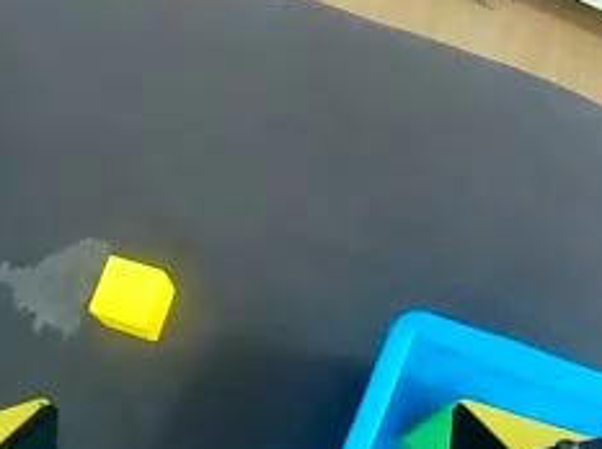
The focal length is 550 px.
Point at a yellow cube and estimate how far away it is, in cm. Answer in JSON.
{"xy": [133, 300], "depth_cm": 25.1}
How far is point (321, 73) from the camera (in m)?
0.34
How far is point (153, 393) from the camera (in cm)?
26.0
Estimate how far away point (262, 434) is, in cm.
24.9
